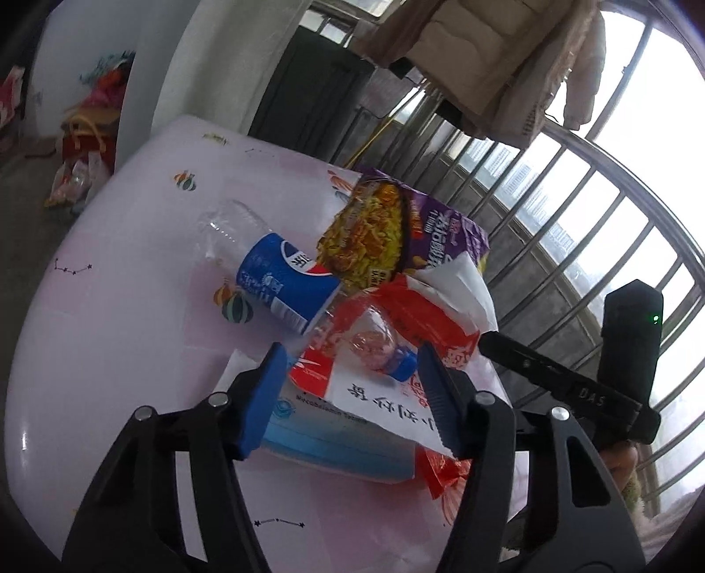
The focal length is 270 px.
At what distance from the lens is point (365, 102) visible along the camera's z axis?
1.170 m

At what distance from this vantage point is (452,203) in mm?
1221

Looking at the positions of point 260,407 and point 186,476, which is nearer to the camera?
point 260,407

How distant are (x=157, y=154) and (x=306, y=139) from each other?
0.679m

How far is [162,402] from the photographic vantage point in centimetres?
14.2

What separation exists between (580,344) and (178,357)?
991 mm

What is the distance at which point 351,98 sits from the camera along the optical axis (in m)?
0.813

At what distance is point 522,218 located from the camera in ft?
2.907

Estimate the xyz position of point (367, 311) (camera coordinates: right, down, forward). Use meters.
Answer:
(0.013, 0.027, 0.243)

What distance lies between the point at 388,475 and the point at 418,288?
0.168 m

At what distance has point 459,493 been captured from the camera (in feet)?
0.640

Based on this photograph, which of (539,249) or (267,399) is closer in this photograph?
(267,399)

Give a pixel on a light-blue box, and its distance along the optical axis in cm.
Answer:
(335, 437), 16.6 cm

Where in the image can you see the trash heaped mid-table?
[110,309]

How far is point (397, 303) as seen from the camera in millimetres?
263

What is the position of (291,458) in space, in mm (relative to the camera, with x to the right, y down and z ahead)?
(-44, 127, 160)

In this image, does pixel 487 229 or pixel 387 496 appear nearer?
pixel 387 496

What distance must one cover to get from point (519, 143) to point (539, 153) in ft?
1.219

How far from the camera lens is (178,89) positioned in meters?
0.467
